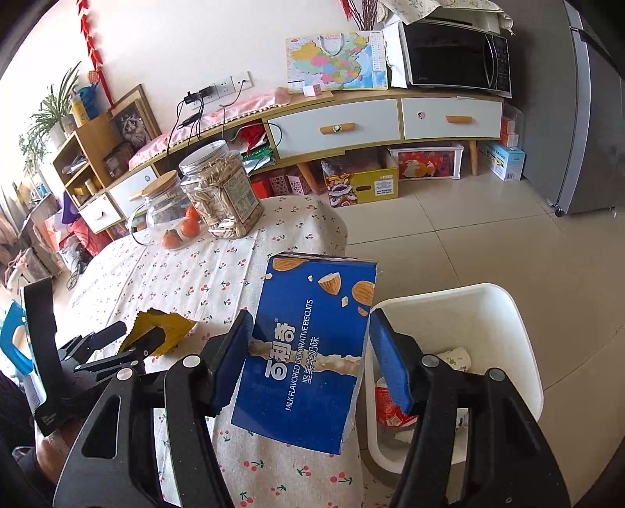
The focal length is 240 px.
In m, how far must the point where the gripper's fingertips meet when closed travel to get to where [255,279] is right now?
0.20

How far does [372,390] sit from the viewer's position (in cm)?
23.3

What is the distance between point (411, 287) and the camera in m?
0.61

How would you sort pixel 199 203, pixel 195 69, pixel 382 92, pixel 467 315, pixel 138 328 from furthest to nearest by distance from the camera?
pixel 195 69, pixel 382 92, pixel 199 203, pixel 467 315, pixel 138 328

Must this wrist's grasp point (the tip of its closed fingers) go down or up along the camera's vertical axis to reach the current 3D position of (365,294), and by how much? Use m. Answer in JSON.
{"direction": "up", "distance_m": 0.019}

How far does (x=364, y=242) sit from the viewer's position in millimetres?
761

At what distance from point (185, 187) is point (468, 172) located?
1.12m

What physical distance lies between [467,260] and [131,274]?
868mm

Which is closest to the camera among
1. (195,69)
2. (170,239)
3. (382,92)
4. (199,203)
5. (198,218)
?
(199,203)

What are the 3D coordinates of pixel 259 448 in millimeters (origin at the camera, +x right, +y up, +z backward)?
(-49, -178, -165)

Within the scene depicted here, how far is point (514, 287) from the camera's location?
1.650 ft

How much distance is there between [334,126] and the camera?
768 millimetres

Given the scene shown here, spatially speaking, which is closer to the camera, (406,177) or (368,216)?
(368,216)

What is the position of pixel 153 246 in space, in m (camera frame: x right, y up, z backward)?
(-0.353, 0.020, -0.451)

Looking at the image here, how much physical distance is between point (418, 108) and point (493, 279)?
63.0 centimetres

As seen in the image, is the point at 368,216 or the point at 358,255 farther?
the point at 368,216

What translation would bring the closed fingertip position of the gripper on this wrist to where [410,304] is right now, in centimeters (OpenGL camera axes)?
(12.9, -2.8, -16.8)

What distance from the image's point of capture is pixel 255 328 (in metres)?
0.11

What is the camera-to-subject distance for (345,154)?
0.98 meters

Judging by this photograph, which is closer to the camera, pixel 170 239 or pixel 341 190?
pixel 170 239

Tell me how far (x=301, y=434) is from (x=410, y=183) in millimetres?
1017

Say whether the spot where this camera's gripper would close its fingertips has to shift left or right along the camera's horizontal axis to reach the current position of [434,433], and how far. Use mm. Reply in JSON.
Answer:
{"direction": "right", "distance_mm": 30}

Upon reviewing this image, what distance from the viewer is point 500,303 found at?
26.0 centimetres

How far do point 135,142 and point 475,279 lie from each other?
1.67m

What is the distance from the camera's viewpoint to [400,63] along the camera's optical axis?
581 mm

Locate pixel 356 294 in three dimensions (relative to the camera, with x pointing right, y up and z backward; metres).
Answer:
(0.020, -0.018, -0.108)

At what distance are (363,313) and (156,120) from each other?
4.595 feet
